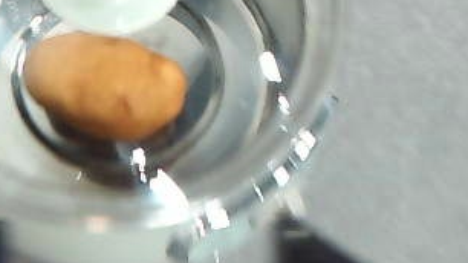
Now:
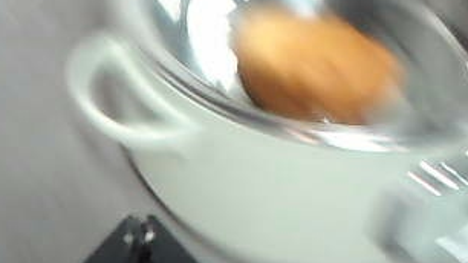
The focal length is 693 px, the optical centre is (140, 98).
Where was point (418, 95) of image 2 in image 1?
[215, 56]
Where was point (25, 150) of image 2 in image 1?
out of view
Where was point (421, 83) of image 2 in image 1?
[217, 44]
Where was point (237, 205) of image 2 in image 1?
[45, 243]
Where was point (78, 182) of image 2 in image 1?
out of view
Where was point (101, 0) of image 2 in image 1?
out of view
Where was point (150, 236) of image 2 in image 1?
on the gripper
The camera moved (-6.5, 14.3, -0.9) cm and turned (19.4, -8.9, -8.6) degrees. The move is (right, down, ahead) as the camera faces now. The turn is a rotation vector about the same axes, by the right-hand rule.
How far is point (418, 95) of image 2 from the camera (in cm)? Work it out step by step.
Same point in image 1: (215, 56)
Lens distortion: small
With the camera's turn undone = (215, 56) rotated by (-19.4, 8.9, 8.6) degrees = (320, 319)
Shift in y = 319 - 95 = 224 px
Pixels from centre = 319 - 98 = 221 px
Depth = (focal length · move down - pixels from centre · move ahead) / shift = (693 · 14.3 - 221 · (-0.9)) / 224 = (9909.9 - (-198.9)) / 224 = 10108.8 / 224 = 45.1 cm
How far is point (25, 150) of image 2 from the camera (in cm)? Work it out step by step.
Same point in image 1: out of view, so can't triangulate
Estimated depth ≈ 48.1 cm
